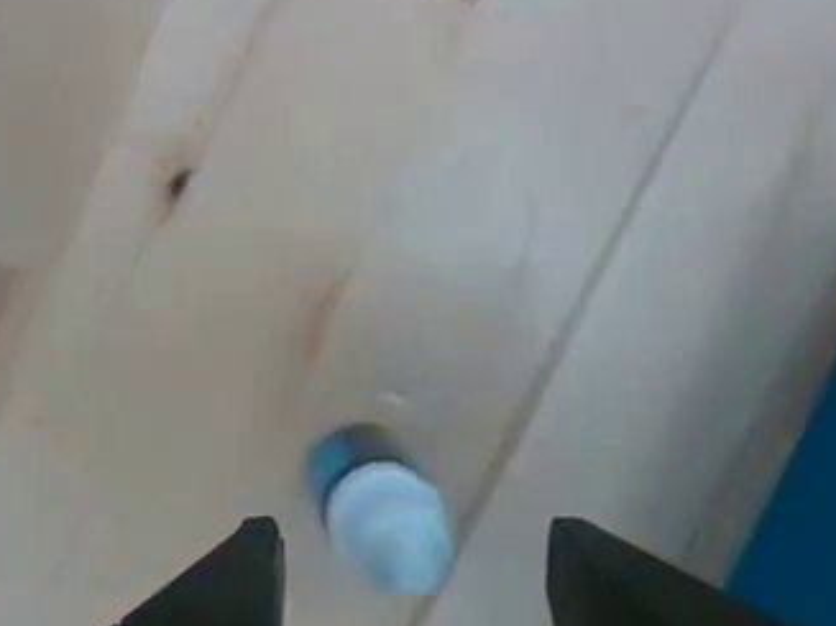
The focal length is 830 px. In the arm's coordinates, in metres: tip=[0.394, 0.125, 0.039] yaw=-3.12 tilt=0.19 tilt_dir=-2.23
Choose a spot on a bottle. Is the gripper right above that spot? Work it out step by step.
Bottle: at (382, 517)
Going straight down, the gripper lands at: (387, 496)
Gap right in the picture ≈ -0.001 m
Gap up in the picture ≈ -0.003 m
Picture right, in the arm's axes = (cos(yaw), sin(yaw)) = (cos(-3.12), sin(-3.12)) = (-1.000, -0.022)
Picture up, in the arm's axes = (-sin(yaw), cos(yaw)) = (0.022, -1.000)
Move = gap right · picture right + gap up · picture up = -0.001 · (-1.000, -0.022) + (-0.003) · (0.022, -1.000) = (0.001, 0.003) m
New position = tip + move = (0.394, 0.125) + (0.001, 0.003) = (0.395, 0.128) m
Distance to move = √(0.001² + 0.003²) = 0.003 m
Lined up (within 0.02 m)? 0.003 < 0.02, so yes
